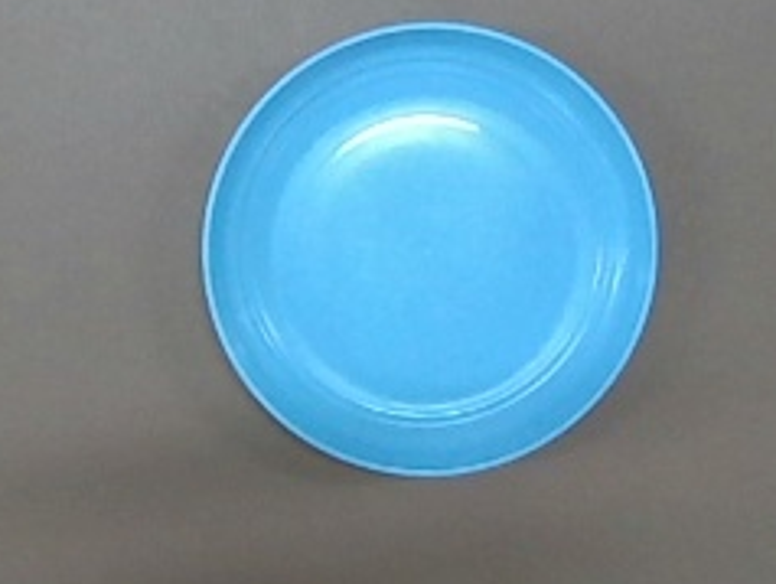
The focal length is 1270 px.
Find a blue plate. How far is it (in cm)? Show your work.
Location: (432, 230)
Edges: (203, 249), (656, 249)
Apparent size = 656 − 203 = 453 px
Real size ≈ 19.7 cm
Depth = focal length × real size / apparent size = 1270 × 19.7 / 453 = 55.2 cm
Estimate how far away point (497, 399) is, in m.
0.570
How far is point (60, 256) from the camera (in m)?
0.571
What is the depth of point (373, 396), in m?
0.571
